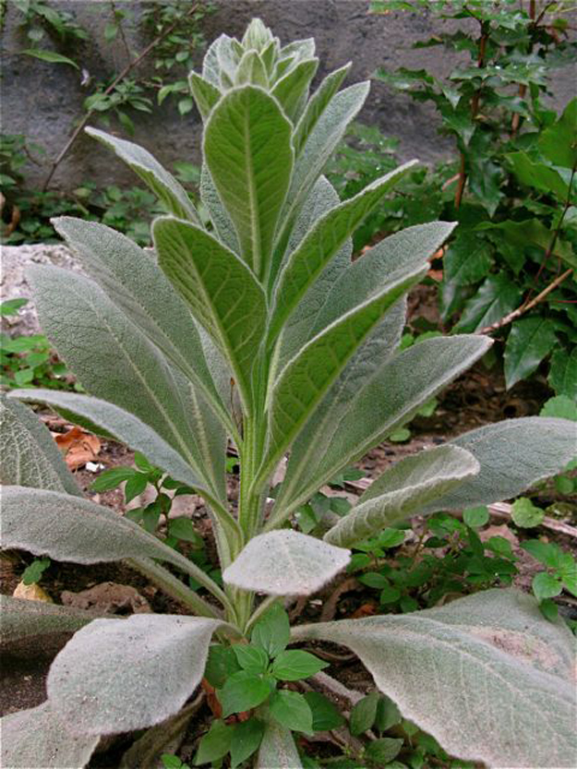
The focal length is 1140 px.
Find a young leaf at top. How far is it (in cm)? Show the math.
Location: (250, 167)
Edges: (245, 86), (259, 278)
Span in pixels = √((259 - 245)² + (278 - 86)²) = 193 px
Physical span ≈ 15.9 cm
Depth = focal length · physical span / span in pixels = 1140 · 15.9 / 193 = 93.9 cm
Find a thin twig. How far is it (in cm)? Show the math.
Location: (525, 306)
Edges: (477, 333), (572, 270)
Span in pixels = √((572 - 477)² + (333 - 270)²) = 114 px
Physical span ≈ 16.5 cm
Depth = focal length · physical span / span in pixels = 1140 · 16.5 / 114 = 165.0 cm
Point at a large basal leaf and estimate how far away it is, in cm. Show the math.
Location: (114, 356)
Edges: (34, 268), (210, 487)
Span in pixels = √((210 - 34)² + (487 - 268)²) = 281 px
Physical span ≈ 27.7 cm
Depth = focal length · physical span / span in pixels = 1140 · 27.7 / 281 = 112.4 cm
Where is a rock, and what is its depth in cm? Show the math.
Location: (107, 599)
Edges: (60, 596), (148, 602)
Span in pixels = √((148 - 60)² + (602 - 596)²) = 88 px
Physical span ≈ 9.3 cm
Depth = focal length · physical span / span in pixels = 1140 · 9.3 / 88 = 120.5 cm
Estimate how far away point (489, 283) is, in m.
1.686
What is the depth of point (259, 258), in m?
1.033
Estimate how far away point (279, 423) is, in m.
1.023
